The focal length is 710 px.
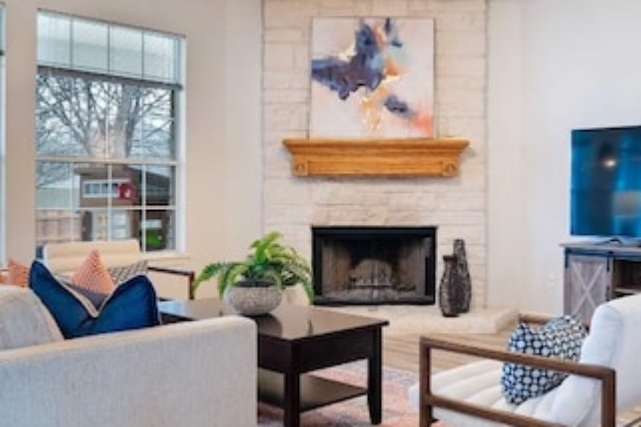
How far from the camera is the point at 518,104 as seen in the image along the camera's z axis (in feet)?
20.8

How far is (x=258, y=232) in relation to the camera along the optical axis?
21.3ft

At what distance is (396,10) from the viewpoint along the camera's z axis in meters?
6.25

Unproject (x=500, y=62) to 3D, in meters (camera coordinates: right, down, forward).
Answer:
(1.65, -1.38, 6.33)

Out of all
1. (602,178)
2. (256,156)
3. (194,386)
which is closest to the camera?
(194,386)

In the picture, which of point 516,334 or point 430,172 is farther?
point 430,172

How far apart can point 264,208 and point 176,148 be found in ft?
3.03

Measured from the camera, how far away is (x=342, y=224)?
639 centimetres

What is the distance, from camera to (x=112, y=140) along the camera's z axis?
5.99 metres

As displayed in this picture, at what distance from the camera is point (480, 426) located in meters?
2.42

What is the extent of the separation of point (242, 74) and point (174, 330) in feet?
14.9

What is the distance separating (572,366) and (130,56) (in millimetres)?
4861

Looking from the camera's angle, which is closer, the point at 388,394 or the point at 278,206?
the point at 388,394

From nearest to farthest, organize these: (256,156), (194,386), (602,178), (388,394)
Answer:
(194,386) → (388,394) → (602,178) → (256,156)

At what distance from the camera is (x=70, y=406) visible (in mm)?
2010

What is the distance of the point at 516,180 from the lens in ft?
20.8

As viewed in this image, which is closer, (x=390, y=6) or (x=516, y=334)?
(x=516, y=334)

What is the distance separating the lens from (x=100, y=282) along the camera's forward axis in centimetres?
369

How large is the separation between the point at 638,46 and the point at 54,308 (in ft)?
16.5

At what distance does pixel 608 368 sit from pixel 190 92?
16.0 ft

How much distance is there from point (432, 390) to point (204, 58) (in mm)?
4519

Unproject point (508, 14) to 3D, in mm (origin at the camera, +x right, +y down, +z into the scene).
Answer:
(1712, -1807, 6289)

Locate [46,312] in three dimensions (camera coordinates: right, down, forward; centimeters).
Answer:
(-80, 29, 218)
